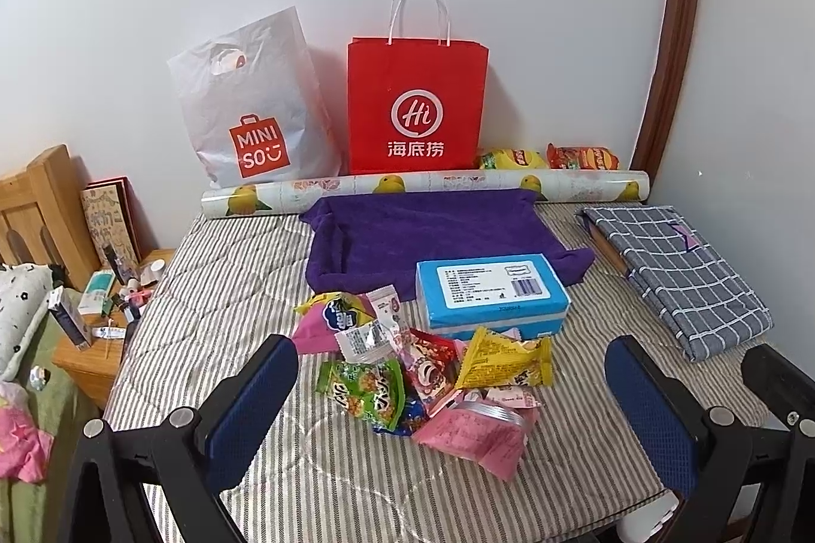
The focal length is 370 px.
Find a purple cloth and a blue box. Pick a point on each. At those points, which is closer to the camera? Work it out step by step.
Purple cloth: at (370, 242), depth: about 53.1 cm
Blue box: at (513, 291), depth: about 38.7 cm
Comparison: 38.7 < 53.1
Closer: blue box
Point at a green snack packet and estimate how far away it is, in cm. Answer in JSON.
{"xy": [370, 393], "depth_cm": 28.7}
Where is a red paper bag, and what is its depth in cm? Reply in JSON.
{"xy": [417, 93], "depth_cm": 56.6}
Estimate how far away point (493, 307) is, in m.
0.366
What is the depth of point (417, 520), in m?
0.227
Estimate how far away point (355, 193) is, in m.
0.579
